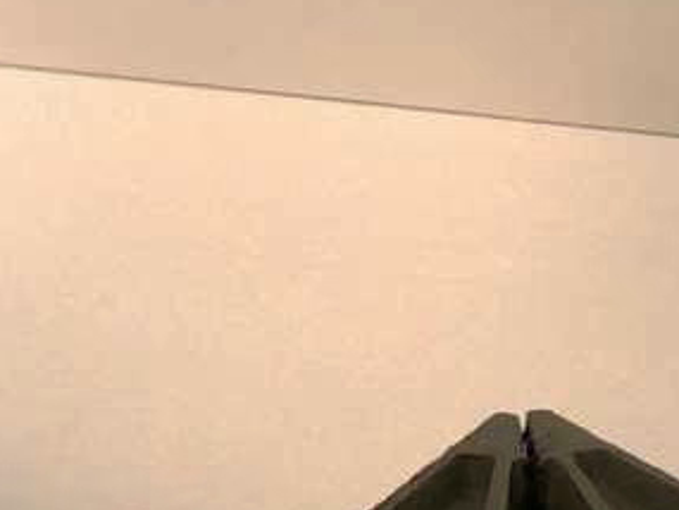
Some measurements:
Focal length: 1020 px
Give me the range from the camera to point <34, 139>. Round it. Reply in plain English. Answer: Looking through the camera, point <34, 139> is about 27in away.
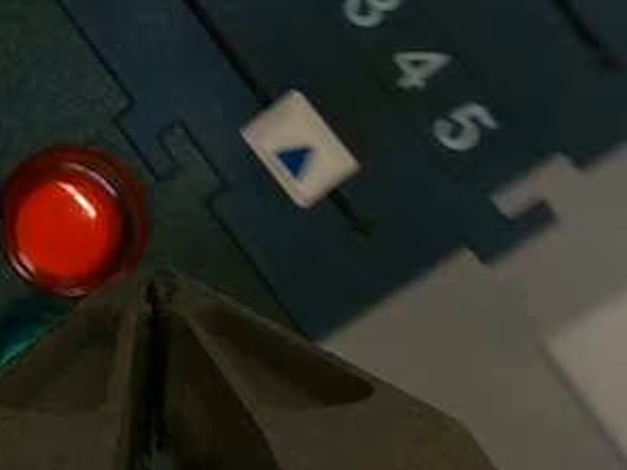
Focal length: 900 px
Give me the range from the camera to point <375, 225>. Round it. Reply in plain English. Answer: Looking through the camera, point <375, 225> is about 7in away.
